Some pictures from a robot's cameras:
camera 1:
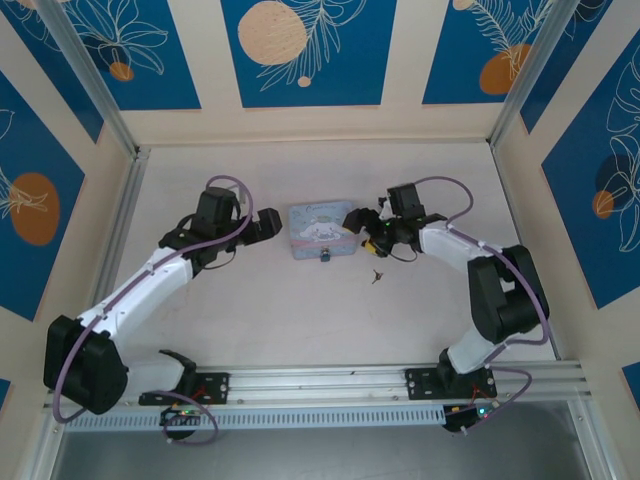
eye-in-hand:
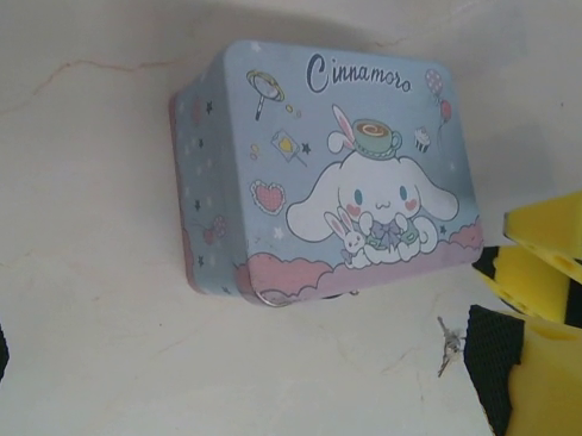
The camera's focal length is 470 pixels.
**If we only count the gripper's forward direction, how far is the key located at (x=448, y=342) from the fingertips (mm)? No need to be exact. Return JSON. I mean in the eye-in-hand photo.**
{"result_mm": 198}

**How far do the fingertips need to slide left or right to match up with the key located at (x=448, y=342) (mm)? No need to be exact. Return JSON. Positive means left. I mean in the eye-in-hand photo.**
{"left_mm": -172}

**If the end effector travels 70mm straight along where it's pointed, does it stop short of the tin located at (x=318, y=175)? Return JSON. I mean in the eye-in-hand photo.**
{"result": true}

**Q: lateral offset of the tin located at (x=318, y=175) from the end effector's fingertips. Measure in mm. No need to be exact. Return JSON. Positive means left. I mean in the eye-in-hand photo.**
{"left_mm": -45}

